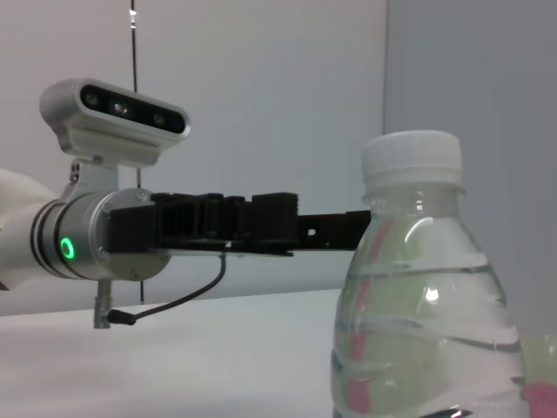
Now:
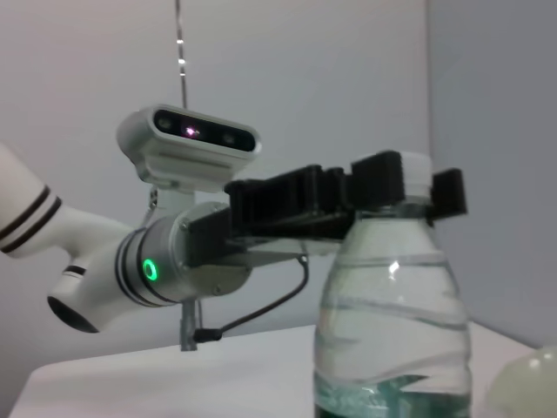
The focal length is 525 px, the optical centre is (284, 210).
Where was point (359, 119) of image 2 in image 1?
[318, 96]
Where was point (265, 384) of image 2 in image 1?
[197, 354]
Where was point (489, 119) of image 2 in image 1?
[441, 109]
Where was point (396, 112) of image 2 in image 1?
[354, 93]
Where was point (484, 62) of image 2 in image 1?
[442, 51]
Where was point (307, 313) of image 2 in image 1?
[250, 285]
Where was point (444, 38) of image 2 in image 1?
[407, 22]
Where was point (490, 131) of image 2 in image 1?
[441, 120]
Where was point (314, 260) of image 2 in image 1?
hidden
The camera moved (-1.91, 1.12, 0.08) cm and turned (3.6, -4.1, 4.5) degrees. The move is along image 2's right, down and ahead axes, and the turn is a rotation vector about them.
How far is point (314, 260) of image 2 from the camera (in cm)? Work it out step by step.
In image 1: hidden, so can't triangulate
Estimated depth ≈ 80.7 cm
